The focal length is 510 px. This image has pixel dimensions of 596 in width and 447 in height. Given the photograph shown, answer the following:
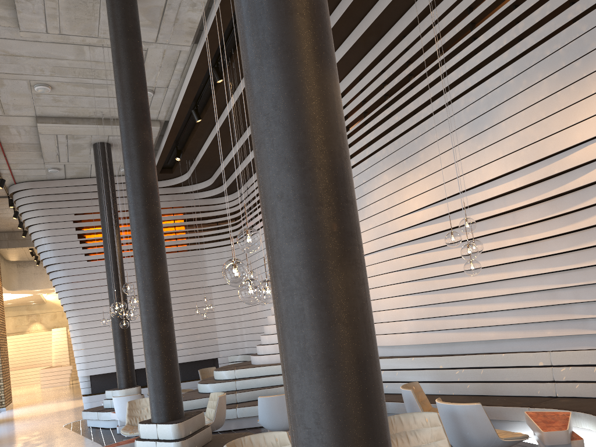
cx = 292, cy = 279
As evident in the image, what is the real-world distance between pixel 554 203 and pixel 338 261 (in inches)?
164

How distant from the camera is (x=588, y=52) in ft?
14.5

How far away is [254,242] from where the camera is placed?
133 inches

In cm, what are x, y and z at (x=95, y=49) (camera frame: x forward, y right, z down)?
(784, -301, -351)

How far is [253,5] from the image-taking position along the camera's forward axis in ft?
6.35

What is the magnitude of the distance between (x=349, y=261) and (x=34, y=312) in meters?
34.0

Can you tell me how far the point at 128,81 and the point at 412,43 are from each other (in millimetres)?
3668

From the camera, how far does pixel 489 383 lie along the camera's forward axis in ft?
21.3

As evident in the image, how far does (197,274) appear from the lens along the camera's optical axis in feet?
46.6

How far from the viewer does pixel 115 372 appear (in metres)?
14.3

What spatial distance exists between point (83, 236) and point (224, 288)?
408cm

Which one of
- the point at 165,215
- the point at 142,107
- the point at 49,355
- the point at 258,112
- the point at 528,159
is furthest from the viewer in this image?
the point at 49,355

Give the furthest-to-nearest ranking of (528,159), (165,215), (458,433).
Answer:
1. (165,215)
2. (528,159)
3. (458,433)

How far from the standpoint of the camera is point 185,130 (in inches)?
444

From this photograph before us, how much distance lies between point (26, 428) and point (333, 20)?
10716mm

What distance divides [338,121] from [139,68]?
5.08 meters

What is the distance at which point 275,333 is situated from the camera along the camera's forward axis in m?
9.73

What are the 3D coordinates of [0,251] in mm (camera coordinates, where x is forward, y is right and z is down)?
(21724, -12351, -1155)

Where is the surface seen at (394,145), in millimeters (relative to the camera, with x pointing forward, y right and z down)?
(7099, 1423, -1851)

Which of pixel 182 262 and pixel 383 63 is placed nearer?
pixel 383 63

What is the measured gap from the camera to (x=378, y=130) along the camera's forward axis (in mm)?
7441

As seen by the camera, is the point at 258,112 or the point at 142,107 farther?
the point at 142,107
